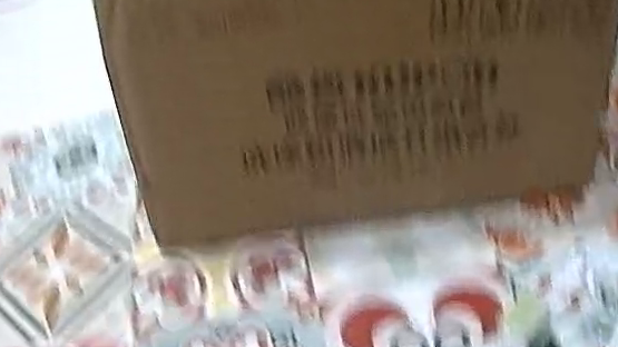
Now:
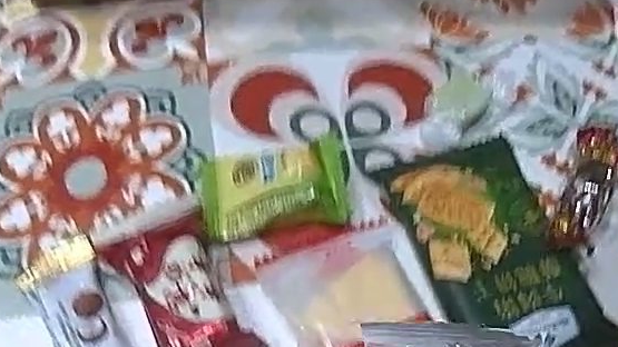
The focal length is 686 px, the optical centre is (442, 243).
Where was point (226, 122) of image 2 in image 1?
out of view
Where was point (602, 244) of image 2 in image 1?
out of view
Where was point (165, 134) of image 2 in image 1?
out of view
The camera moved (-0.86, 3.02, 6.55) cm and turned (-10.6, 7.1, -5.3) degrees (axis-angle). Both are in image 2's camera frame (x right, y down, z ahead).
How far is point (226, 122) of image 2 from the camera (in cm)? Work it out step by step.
Same point in image 1: out of view, so can't triangulate
Depth: about 23.3 cm
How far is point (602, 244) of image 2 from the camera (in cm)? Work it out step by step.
Same point in image 1: out of view, so can't triangulate
Depth: about 23.6 cm
